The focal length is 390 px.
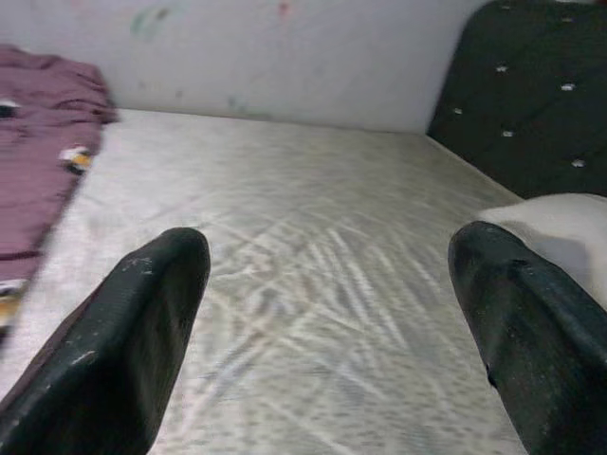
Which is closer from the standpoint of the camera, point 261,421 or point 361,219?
point 261,421

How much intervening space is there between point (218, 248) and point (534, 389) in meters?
0.673

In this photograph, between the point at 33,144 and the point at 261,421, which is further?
the point at 33,144

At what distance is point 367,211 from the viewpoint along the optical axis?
0.942 metres

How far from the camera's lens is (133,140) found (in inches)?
41.26

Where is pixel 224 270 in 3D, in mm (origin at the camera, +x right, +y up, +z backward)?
(-140, -74, -663)

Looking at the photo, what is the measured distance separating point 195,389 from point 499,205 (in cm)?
101.0

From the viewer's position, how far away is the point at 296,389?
0.492m

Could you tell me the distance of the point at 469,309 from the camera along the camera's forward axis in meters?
0.094

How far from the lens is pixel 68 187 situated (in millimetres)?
779

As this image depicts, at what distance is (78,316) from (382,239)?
2.649 ft

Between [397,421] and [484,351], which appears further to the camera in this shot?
[397,421]

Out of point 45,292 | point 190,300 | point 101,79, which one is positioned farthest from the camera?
point 101,79

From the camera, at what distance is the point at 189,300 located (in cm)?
9.1

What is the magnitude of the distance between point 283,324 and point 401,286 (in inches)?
9.82

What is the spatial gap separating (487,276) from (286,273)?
613 millimetres

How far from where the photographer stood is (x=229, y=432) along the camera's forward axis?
16.96 inches

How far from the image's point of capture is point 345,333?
0.589 m

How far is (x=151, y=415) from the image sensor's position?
73 millimetres

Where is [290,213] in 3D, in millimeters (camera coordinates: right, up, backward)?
(-34, 31, -867)

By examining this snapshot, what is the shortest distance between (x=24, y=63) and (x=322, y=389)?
1.199m

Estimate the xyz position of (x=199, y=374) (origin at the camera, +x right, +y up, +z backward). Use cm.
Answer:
(-13.4, -18.6, -48.6)

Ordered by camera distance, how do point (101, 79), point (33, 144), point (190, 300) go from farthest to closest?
point (101, 79) > point (33, 144) > point (190, 300)
